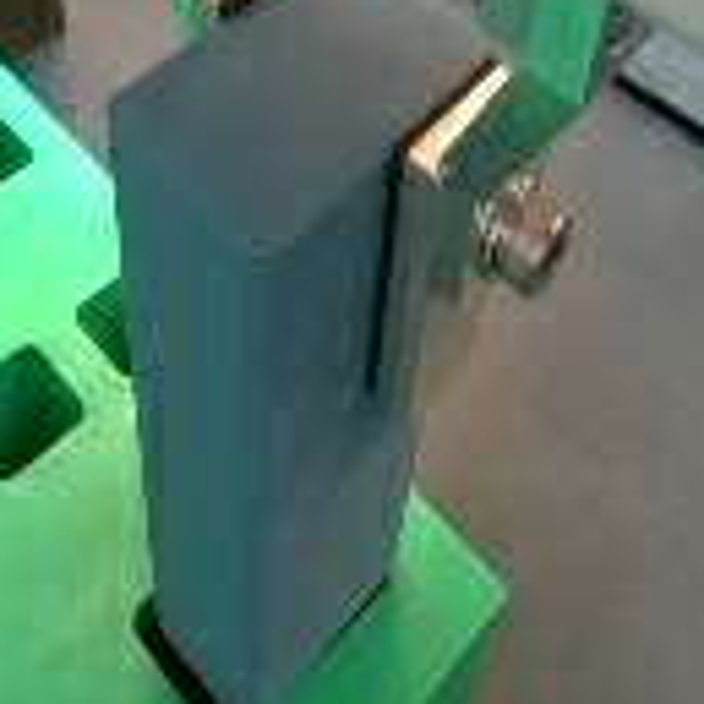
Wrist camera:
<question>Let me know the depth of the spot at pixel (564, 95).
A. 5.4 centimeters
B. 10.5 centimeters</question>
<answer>B</answer>
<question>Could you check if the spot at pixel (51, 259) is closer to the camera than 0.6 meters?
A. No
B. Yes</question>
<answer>B</answer>
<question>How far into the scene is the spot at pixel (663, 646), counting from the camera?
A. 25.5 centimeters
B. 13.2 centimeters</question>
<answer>A</answer>
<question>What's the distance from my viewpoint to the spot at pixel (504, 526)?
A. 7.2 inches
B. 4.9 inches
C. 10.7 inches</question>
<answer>C</answer>
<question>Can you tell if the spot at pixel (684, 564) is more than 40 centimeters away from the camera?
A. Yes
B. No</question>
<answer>B</answer>
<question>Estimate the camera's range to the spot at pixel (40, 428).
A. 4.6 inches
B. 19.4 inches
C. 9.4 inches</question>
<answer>C</answer>
